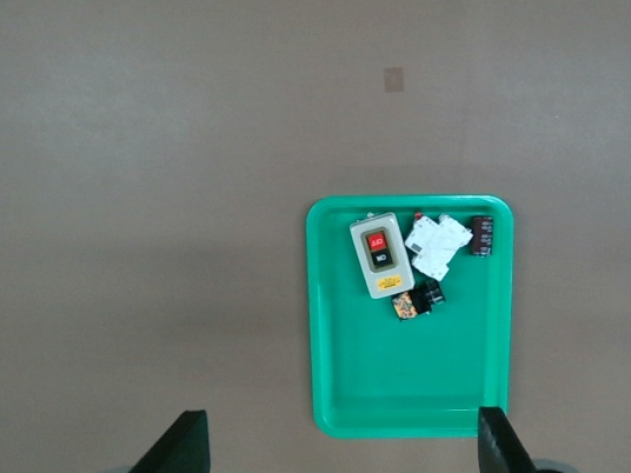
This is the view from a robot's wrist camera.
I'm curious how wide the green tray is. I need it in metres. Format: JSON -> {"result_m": 0.266}
